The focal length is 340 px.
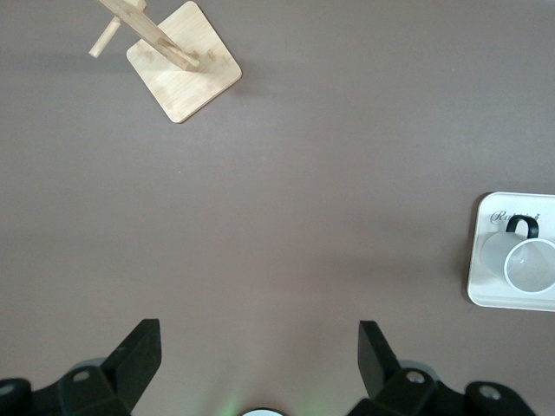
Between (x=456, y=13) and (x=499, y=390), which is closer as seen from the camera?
(x=499, y=390)

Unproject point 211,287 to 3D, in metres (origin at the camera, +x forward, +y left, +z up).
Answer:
(0.675, 0.139, -0.152)

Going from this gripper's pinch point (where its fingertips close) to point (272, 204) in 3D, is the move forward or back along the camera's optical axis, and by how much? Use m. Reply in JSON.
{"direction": "forward", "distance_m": 0.481}

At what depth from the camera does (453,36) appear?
0.586 metres

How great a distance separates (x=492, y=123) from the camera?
0.602 meters

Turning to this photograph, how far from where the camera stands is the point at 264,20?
601mm

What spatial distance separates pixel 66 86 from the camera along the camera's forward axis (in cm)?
63.8

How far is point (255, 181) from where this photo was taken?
0.641 m

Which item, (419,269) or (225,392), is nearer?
(419,269)

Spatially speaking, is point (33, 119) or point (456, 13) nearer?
point (456, 13)

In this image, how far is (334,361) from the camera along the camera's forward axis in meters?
0.681

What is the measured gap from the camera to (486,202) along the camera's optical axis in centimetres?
61.8

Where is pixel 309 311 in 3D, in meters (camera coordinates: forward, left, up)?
(0.670, -0.058, -0.199)

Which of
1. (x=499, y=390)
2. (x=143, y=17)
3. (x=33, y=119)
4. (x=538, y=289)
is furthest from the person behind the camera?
(x=33, y=119)

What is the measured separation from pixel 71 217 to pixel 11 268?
0.176 m

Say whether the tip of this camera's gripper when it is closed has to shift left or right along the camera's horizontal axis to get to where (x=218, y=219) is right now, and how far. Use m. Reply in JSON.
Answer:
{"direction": "left", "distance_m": 0.111}

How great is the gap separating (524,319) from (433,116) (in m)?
0.431

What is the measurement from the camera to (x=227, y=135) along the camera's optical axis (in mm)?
633

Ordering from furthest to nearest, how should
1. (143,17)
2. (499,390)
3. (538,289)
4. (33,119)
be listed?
(33,119), (538,289), (143,17), (499,390)

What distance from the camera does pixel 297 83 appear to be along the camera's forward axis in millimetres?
613

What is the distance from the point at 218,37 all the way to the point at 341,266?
48.2cm

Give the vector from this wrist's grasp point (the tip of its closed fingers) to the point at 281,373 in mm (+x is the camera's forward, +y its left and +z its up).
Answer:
(527, -13, -271)

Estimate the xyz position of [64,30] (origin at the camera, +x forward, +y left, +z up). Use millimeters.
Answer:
(624, 404, 339)

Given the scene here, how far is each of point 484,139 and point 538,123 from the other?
97mm

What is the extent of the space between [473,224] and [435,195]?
0.090 metres

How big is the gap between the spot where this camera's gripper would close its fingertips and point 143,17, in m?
0.431

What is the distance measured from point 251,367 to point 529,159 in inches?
26.32
